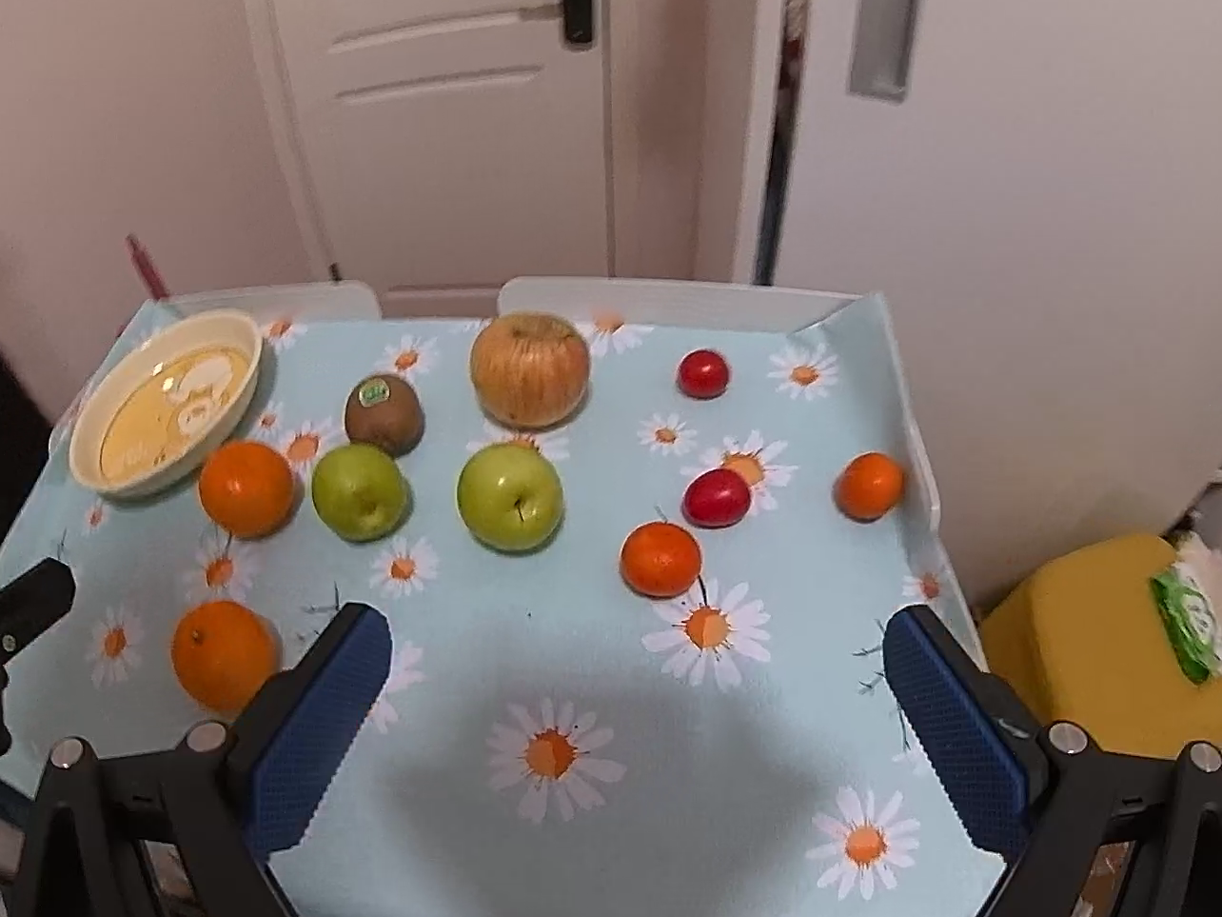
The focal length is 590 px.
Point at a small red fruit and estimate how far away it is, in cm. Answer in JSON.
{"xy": [719, 494], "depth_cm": 29.8}
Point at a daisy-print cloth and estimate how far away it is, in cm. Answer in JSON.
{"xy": [586, 782], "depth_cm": 22.0}
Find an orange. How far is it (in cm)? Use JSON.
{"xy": [222, 645], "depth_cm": 21.2}
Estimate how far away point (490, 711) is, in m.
0.241
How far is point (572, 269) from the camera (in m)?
1.377
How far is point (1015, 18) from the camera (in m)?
0.271
